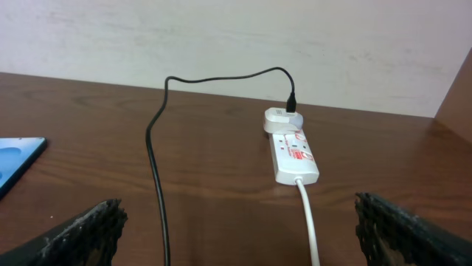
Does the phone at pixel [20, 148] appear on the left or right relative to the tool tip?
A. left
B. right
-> A
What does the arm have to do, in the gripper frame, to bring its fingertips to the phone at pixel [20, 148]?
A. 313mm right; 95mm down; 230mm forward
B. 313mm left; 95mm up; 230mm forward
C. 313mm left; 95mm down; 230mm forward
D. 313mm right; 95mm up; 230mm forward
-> C
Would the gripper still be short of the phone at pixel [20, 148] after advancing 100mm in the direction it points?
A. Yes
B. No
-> A
